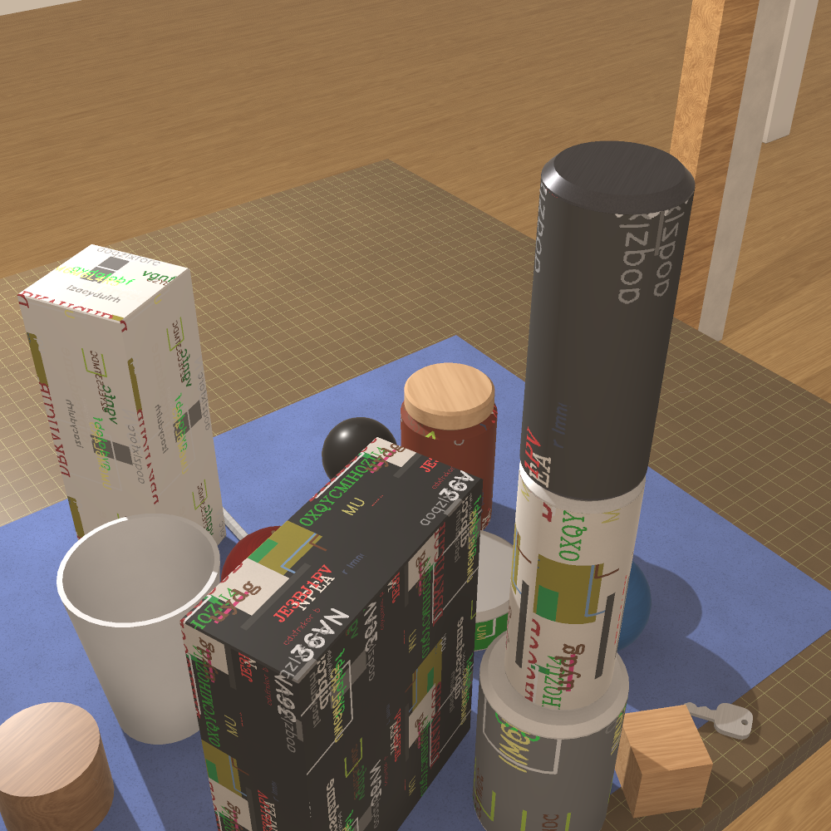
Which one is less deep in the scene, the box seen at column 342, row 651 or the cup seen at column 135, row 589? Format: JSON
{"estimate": "box"}
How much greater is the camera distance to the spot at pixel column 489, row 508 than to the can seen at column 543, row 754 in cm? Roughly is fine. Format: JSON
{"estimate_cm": 25}
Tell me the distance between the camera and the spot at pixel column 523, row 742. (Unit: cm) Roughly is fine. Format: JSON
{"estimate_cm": 52}
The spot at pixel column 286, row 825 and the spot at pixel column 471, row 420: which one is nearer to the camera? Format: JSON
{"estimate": "spot at pixel column 286, row 825"}
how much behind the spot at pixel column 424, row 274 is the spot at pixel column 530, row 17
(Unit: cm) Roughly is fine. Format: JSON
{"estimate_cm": 357}
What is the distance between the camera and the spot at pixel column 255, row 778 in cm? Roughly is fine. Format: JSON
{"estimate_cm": 49}
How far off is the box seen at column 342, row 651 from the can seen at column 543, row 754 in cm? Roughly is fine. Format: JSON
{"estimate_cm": 13}
